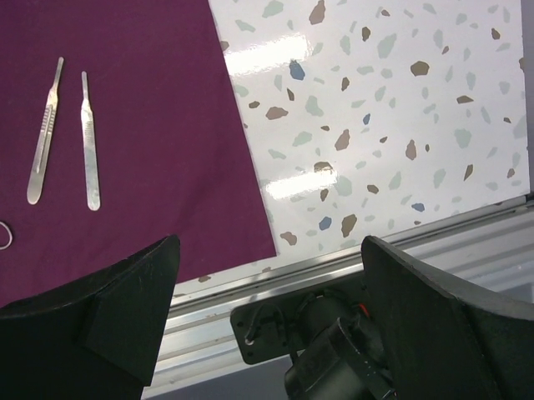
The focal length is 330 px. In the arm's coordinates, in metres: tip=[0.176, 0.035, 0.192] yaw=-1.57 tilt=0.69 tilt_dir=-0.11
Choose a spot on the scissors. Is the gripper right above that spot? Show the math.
Scissors: pixel (2, 224)
Spot straight below the gripper: (255, 188)
Offset right in the picture: about -0.240 m
Offset up in the picture: about -0.030 m
Picture right, in the arm's axes = (cos(yaw), sin(yaw)) = (cos(-1.57), sin(-1.57)) = (0.001, -1.000)
Picture up, in the arm's axes = (-sin(yaw), cos(yaw)) = (1.000, 0.001)
Move = offset right * picture right + offset up * picture up = -0.240 * (0.001, -1.000) + (-0.030) * (1.000, 0.001) = (-0.030, 0.240) m
Target = tip + move = (0.176, 0.035) + (-0.030, 0.240) = (0.146, 0.275) m
Distance to move = sqrt((-0.030)^2 + 0.240^2) = 0.242 m
Lined up (within 0.02 m)? 0.242 >= 0.02, so no
